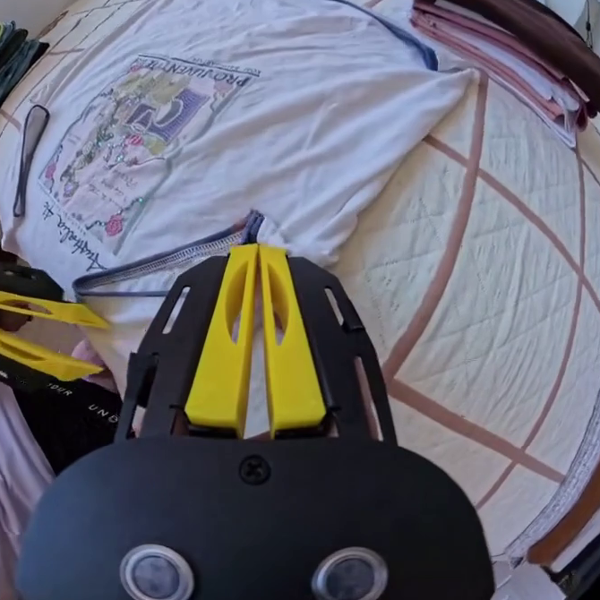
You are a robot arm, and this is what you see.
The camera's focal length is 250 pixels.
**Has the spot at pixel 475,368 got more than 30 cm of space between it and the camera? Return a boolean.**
False

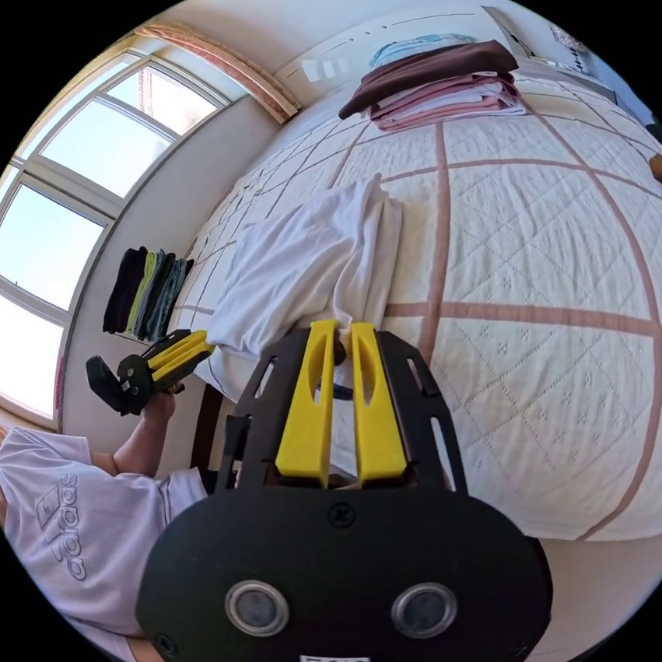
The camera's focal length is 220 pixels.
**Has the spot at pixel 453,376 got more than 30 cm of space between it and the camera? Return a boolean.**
False

